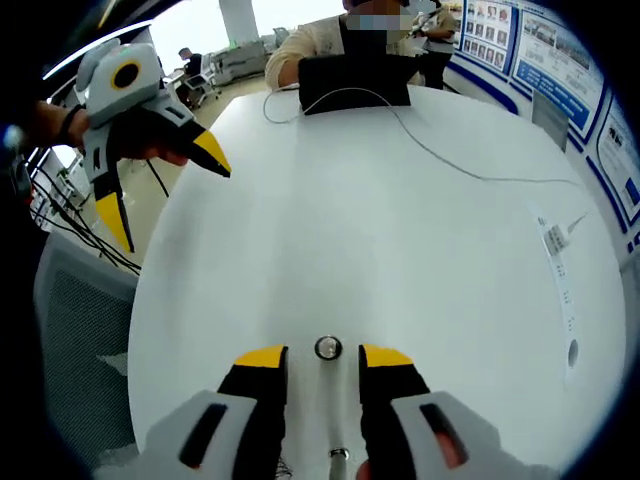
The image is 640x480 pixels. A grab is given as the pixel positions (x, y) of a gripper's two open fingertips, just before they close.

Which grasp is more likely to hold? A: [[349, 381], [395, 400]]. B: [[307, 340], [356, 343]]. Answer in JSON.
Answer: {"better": "B", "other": "misses"}

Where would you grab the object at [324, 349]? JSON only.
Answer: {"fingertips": [[325, 373], [337, 324]]}

